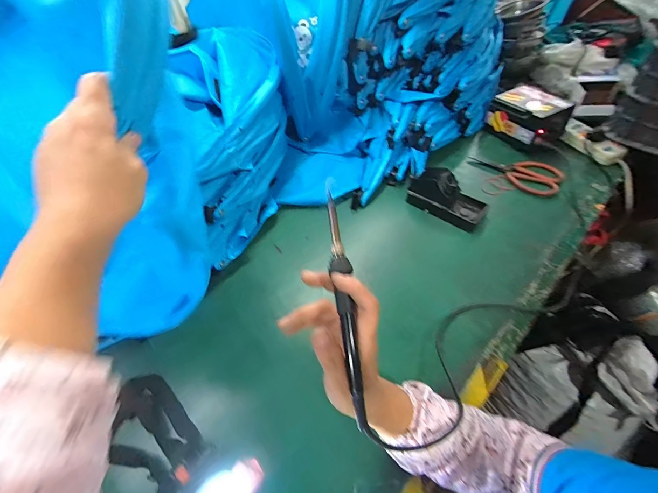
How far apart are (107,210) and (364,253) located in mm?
441

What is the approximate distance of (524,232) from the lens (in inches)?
23.41

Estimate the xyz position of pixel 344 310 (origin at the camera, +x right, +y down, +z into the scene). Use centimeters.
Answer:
(1.4, 5.9, 27.8)

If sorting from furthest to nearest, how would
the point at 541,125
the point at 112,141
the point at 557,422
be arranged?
the point at 557,422 → the point at 541,125 → the point at 112,141

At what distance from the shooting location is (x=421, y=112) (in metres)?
0.678

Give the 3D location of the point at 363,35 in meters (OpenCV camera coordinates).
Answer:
(0.068, -0.416, 0.595)

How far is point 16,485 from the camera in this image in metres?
0.130

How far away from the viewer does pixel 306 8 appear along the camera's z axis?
22.71 inches

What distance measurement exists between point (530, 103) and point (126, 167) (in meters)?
0.779

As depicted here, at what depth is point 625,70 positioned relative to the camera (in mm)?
586

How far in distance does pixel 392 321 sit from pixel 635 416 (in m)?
0.629

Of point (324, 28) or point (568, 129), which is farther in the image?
point (568, 129)

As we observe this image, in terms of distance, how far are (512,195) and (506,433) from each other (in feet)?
1.596

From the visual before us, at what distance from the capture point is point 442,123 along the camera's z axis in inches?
27.55

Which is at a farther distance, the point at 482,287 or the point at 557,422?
the point at 557,422

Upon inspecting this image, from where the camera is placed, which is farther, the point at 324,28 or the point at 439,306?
the point at 324,28

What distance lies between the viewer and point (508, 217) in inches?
24.43

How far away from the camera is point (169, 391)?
0.457 metres

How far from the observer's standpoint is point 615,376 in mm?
671

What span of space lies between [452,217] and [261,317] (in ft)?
1.387

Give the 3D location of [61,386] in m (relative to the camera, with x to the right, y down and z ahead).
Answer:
(-0.137, 0.072, 0.154)

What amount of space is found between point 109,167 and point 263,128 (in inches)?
15.10

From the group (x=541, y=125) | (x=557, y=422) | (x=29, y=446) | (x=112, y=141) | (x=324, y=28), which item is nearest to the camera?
(x=29, y=446)
